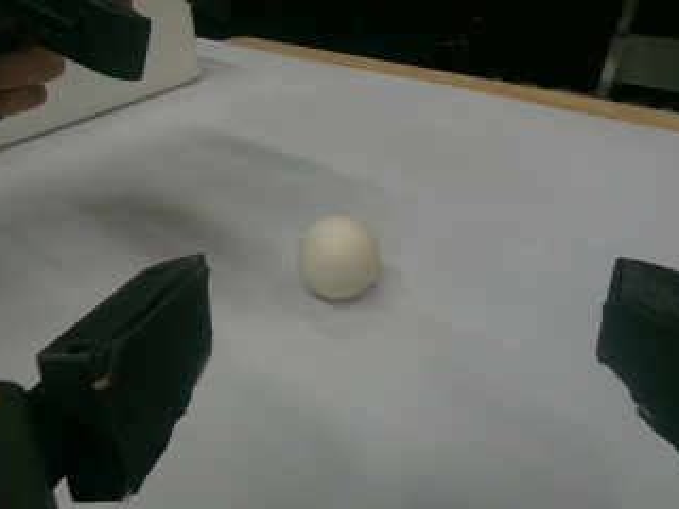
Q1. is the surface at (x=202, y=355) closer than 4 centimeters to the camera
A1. no

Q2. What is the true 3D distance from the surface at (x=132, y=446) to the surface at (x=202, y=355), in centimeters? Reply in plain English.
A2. Roughly 2.3 centimeters in a straight line.

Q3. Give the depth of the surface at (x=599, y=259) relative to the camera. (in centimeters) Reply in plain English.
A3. About 23.9 centimeters.

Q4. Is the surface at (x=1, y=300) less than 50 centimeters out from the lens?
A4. yes

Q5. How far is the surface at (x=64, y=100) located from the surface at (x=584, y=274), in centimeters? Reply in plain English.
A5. Somewhere around 42.4 centimeters.

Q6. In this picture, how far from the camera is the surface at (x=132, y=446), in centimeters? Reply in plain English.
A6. I'd estimate 6.8 centimeters.

